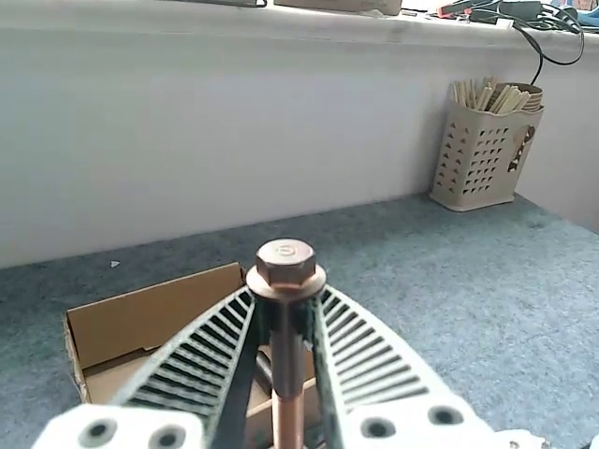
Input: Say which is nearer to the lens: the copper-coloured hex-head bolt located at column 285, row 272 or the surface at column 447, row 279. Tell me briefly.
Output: That's the copper-coloured hex-head bolt located at column 285, row 272.
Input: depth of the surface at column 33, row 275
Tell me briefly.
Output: It's roughly 44.3 cm from the lens.
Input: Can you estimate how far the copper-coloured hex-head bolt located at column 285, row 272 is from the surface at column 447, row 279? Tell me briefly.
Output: The distance is about 42.7 cm.
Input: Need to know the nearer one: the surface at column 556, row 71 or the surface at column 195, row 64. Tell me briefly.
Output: The surface at column 195, row 64 is closer to the camera.
